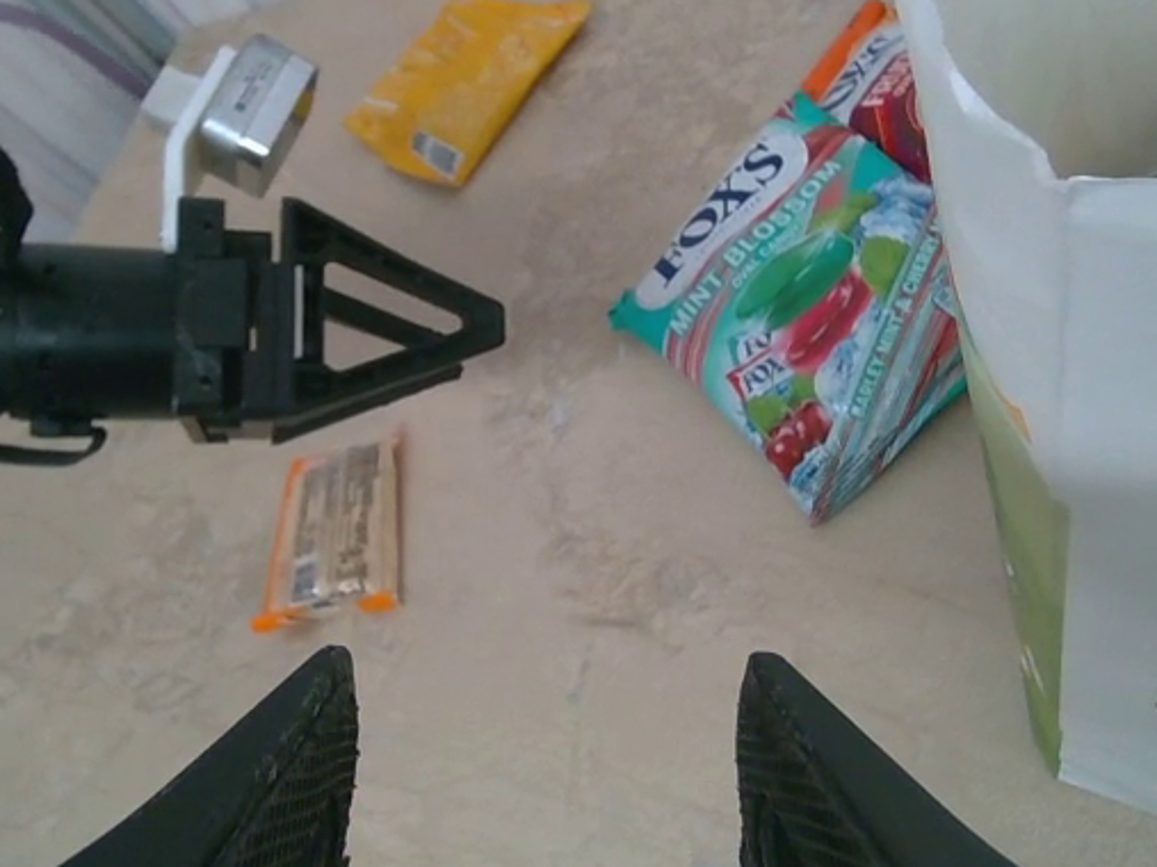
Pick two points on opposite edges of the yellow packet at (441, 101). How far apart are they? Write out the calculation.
Physical span ~ 14.2 cm
Edges: (392, 168), (516, 1)
Span in pixels = sqrt((516 - 392)**2 + (168 - 1)**2) = 208 px
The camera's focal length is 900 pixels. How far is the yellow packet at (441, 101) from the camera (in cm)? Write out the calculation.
Distance = focal length * physical span / span in pixels = 900 * 14.2 / 208 = 61.4 cm
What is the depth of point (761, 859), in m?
0.091
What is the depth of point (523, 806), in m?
0.351
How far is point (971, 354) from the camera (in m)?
0.137
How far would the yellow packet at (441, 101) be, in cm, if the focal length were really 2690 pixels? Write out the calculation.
Distance = focal length * physical span / span in pixels = 2690 * 14.2 / 208 = 183.6 cm
